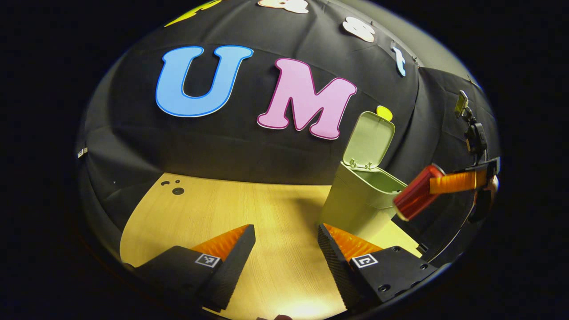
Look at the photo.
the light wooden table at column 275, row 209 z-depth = 54.1cm.
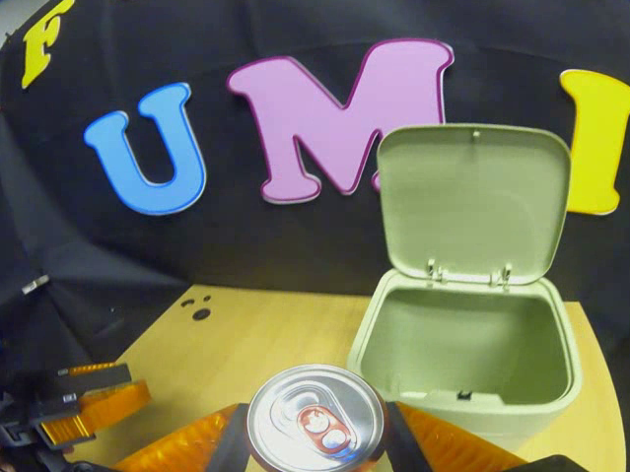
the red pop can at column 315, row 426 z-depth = 11.0cm.
